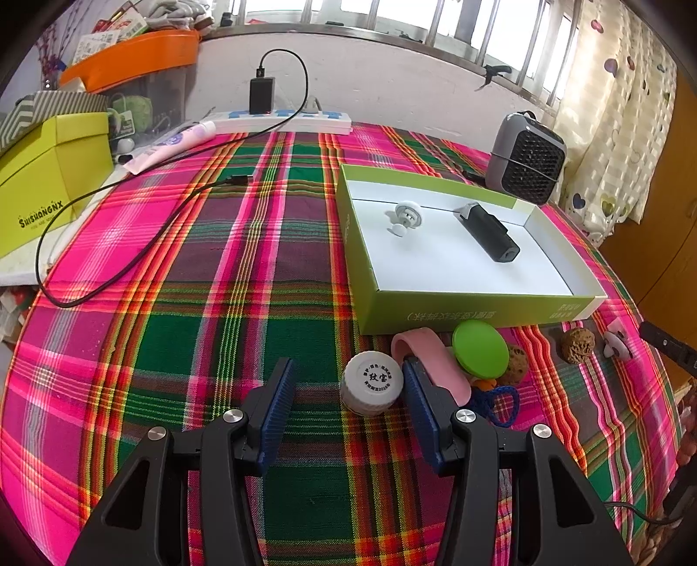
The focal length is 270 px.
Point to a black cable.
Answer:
(150, 250)

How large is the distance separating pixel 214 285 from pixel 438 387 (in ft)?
0.446

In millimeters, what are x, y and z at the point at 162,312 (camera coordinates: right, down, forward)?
(-110, 10, 131)

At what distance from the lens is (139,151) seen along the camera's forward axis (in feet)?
0.947

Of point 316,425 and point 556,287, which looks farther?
point 556,287

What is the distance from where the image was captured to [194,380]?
0.112 m

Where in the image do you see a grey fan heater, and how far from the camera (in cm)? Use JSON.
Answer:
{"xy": [525, 159], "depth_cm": 26.7}

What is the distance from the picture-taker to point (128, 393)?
0.097 meters

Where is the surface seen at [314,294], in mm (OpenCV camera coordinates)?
(-20, -1, 157)

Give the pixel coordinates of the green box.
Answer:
[479,314]

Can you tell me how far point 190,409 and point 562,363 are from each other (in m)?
0.242

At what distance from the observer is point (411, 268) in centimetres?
18.5

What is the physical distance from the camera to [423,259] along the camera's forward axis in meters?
0.194

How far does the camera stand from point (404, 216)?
201 millimetres

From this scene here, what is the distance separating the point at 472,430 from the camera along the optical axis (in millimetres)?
68

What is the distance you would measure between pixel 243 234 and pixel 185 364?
0.105 meters

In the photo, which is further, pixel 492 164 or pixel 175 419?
pixel 492 164

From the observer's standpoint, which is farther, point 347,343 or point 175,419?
point 347,343

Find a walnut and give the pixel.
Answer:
(577,345)

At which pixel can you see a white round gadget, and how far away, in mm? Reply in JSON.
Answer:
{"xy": [405, 216], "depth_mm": 201}

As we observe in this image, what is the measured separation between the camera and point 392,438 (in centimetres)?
11.0

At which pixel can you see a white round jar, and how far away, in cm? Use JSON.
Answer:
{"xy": [371, 382], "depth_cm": 10.9}

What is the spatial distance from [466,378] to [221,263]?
15.9 centimetres
